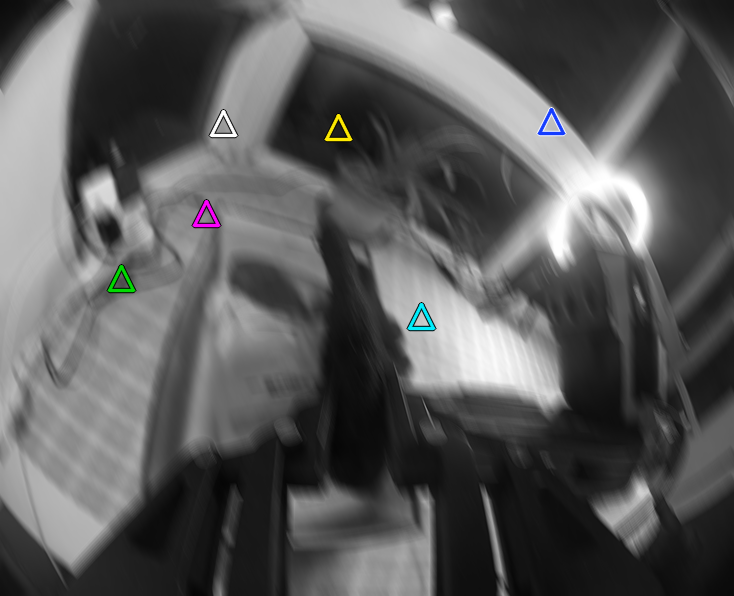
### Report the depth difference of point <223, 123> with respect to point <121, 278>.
19.1 cm

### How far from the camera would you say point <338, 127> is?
52.9 cm

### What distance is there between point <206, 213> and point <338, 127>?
34.0 cm

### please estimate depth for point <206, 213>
39.4 cm

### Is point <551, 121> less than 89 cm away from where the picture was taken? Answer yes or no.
yes

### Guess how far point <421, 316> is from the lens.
49.3 cm

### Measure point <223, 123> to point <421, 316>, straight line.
55.7 cm

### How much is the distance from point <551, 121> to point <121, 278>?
77.0 cm

